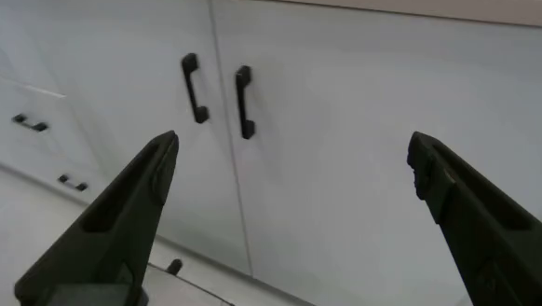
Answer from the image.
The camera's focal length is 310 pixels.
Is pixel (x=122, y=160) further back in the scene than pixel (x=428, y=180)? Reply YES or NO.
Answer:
YES.
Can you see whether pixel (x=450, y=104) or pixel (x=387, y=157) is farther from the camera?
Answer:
Pixel (x=387, y=157).
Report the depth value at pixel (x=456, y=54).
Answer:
10.1 inches.
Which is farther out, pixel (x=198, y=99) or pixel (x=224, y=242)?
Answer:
Pixel (x=224, y=242).
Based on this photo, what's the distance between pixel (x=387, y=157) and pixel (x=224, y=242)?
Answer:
19.9 inches.
